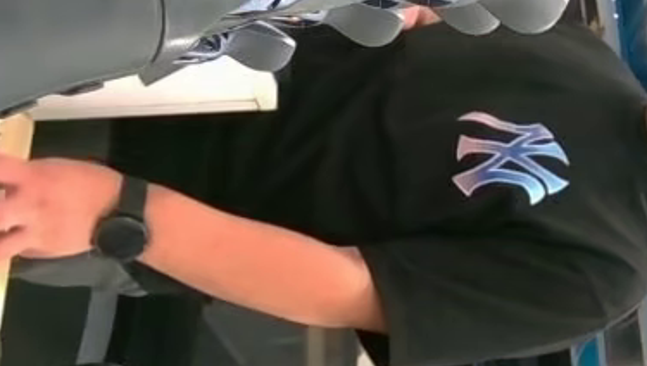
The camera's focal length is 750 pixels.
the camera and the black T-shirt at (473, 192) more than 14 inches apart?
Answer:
yes
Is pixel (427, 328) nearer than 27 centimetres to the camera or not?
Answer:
no
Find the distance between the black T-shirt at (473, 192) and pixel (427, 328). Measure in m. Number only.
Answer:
0.136
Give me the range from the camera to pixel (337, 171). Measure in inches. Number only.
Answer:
29.2
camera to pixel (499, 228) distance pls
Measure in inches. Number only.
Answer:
27.2
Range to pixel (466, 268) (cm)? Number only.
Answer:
66.7
